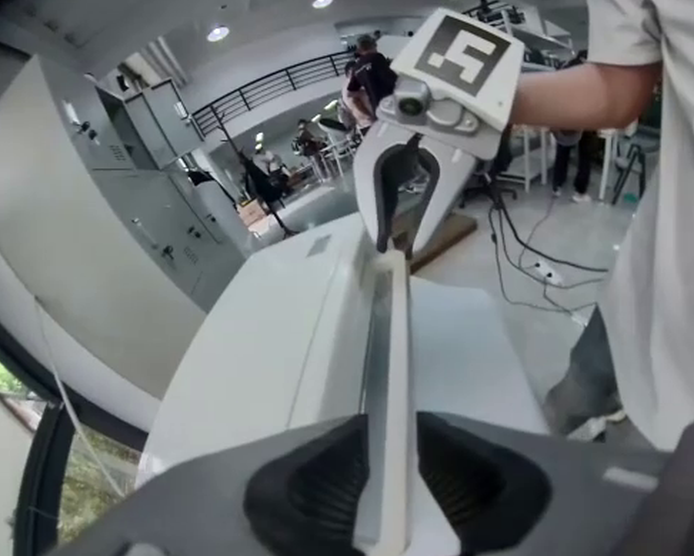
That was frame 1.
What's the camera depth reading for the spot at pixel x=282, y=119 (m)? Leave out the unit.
5.21
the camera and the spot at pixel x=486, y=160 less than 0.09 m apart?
No.
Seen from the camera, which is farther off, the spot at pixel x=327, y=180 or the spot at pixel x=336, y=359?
spot at pixel x=327, y=180
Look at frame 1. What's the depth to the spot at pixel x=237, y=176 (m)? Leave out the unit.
5.16
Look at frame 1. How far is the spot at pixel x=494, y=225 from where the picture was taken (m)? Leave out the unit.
1.67
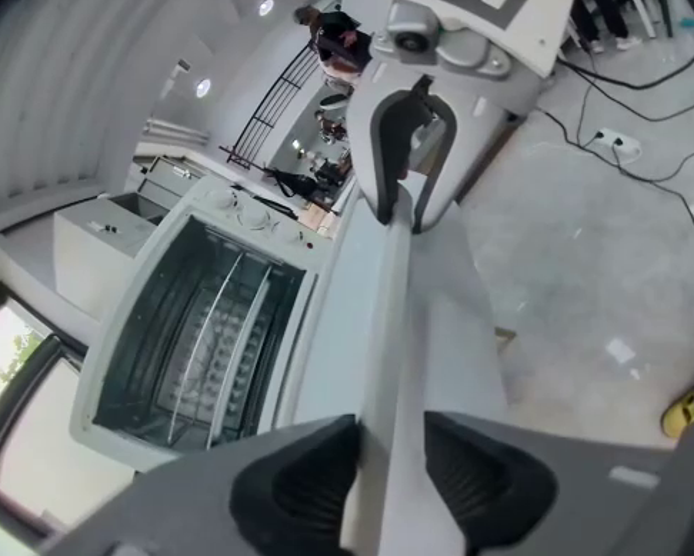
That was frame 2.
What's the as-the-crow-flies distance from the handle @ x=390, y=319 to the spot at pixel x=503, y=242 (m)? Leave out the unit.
1.07
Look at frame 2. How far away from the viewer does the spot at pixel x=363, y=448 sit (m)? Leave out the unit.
0.08
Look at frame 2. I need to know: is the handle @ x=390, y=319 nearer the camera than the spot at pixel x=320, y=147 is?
Yes.
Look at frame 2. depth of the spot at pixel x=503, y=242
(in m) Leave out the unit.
0.87
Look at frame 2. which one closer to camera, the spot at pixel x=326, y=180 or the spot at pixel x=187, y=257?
spot at pixel x=187, y=257
